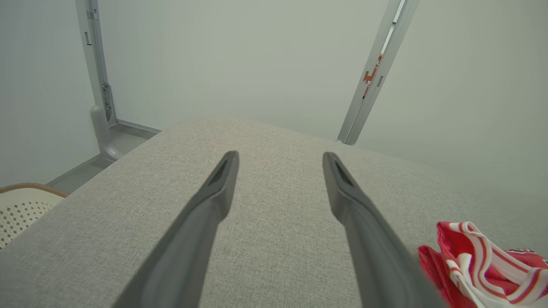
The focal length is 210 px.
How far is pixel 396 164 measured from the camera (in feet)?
1.474

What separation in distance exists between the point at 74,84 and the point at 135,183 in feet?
1.741

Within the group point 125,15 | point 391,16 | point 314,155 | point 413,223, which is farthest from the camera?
point 125,15

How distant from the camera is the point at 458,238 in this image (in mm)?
210

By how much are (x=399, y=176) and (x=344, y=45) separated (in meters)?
0.465

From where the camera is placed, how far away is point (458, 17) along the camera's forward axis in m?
0.572

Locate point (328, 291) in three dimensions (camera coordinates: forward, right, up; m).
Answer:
(0.203, 0.053, -0.142)

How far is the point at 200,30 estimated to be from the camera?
0.718m

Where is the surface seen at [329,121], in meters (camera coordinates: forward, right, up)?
(0.794, 0.208, 0.100)

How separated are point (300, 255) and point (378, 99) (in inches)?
26.04

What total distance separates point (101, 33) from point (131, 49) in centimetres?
13.3

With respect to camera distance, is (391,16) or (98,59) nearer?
(391,16)

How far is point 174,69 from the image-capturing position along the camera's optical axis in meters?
0.799

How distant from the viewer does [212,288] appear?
190 mm

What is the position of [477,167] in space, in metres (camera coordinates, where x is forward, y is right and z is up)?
(0.758, 0.761, -0.072)

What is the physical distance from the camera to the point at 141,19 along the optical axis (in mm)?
730

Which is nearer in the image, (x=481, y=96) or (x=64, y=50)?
(x=64, y=50)

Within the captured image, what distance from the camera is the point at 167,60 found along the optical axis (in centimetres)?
78.6

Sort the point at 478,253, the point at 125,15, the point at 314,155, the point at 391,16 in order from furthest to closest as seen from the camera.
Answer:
the point at 125,15 → the point at 391,16 → the point at 314,155 → the point at 478,253

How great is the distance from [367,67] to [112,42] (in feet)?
3.130

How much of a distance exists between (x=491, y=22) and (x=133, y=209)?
95.4 centimetres

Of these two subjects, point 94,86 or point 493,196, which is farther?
point 94,86

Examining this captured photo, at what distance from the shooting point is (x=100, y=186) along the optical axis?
271mm
